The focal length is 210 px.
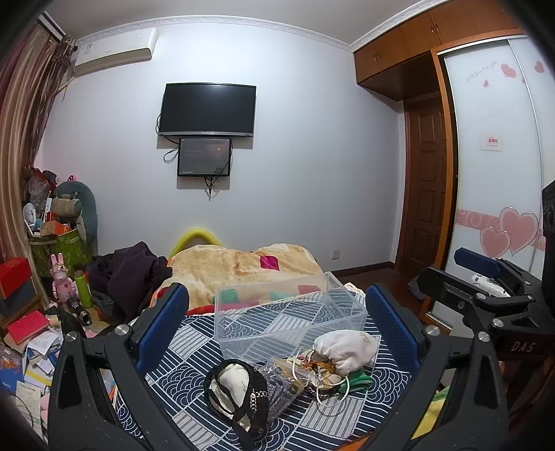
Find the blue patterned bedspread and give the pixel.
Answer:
(194, 350)

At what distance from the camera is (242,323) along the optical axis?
0.400 m

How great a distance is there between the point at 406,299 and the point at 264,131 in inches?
74.42

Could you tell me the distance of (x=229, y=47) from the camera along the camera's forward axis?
1.323m

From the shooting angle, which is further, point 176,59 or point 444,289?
point 176,59

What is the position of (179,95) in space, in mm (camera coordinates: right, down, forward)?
(-731, -957, 1247)

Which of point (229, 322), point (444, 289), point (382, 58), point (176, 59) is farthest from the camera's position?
point (382, 58)

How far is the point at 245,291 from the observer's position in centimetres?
43.0

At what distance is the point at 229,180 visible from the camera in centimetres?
157.4

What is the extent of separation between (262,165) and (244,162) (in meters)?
0.149

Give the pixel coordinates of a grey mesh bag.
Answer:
(281, 380)

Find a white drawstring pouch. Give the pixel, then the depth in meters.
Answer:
(343, 349), 0.249 meters

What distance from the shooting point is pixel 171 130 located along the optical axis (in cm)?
129.2

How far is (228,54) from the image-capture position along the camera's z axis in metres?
1.338

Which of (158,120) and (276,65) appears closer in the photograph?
(158,120)

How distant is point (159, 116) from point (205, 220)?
0.914 m

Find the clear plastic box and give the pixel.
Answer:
(288,315)

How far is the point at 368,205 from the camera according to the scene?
2042 mm

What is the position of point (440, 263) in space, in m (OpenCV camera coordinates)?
(1.067, 0.252, 1.082)

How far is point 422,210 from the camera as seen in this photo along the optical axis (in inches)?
73.05

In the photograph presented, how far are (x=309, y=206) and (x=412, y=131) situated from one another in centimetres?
150.7
